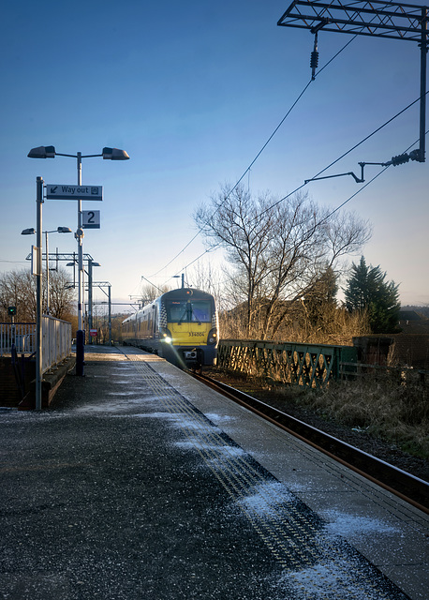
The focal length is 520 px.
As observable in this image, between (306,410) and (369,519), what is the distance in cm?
785

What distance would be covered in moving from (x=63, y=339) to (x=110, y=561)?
1189 cm

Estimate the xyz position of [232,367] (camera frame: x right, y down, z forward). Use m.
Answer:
(0.79, 2.93, 22.30)

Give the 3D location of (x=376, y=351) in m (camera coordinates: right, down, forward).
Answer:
(3.84, 1.21, 12.27)

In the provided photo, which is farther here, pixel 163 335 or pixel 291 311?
pixel 291 311

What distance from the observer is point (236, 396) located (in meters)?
13.2

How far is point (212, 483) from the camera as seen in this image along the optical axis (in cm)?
475

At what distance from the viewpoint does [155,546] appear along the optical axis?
3455mm

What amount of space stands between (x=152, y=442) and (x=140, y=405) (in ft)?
9.38

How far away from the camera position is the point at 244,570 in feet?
10.3

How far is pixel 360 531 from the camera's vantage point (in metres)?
3.69

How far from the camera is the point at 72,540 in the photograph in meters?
3.53

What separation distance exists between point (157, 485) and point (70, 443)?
75.5 inches

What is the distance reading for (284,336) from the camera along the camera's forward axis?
24.2 metres

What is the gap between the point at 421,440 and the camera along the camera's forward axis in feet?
25.6

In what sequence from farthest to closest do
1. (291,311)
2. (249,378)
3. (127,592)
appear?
(291,311), (249,378), (127,592)

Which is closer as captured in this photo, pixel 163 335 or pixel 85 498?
pixel 85 498

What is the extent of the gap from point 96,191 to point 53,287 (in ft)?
161

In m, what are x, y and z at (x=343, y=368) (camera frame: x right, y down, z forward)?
(3.06, 1.64, 12.27)

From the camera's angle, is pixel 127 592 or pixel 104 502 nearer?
pixel 127 592

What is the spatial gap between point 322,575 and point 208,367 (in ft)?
74.6

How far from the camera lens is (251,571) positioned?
3.12 m

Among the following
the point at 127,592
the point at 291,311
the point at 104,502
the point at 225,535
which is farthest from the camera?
the point at 291,311
